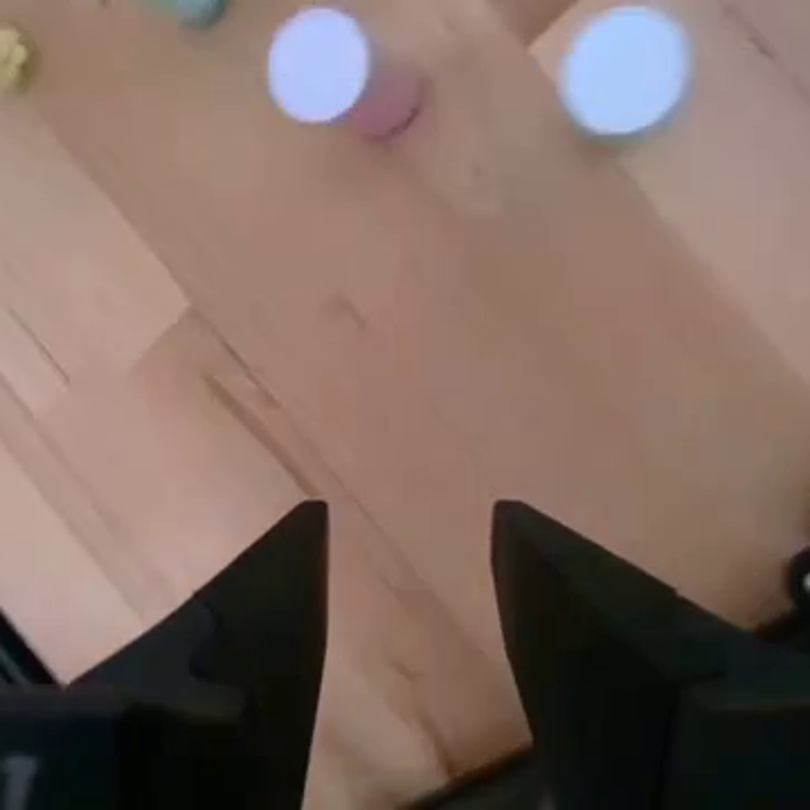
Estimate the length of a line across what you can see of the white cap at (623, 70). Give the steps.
Real size ~ 2.5 cm
Edge pixels: (561, 70), (689, 70)
Size in the image = 689 - 561 = 128 px
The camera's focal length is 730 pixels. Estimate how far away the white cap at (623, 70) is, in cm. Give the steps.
Distance from the camera = focal length * real size / size in the image = 730 * 2.5 / 128 = 14.3 cm
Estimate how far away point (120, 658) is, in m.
0.06
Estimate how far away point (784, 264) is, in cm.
20.1
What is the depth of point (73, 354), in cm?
28.3
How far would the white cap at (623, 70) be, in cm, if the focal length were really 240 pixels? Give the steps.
Distance from the camera = focal length * real size / size in the image = 240 * 2.5 / 128 = 4.7 cm
